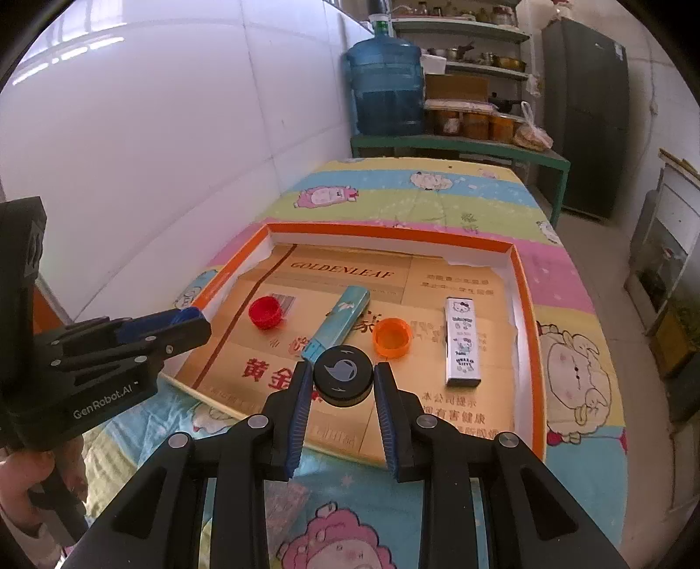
Which of these two is further from the camera: the white printed lighter at x=462, y=342, the black cap at x=344, y=375? Answer in a sentence.
=> That would be the white printed lighter.
Which one is more distant from the lens: the spot at pixel x=287, y=126 or the spot at pixel x=558, y=313? Answer in a sentence.
=> The spot at pixel x=287, y=126 is more distant.
Judging from the image, how far is the spot at pixel x=355, y=476 from the black cap at x=344, y=375? Tell me briefly.
=> Looks like 0.078 m.
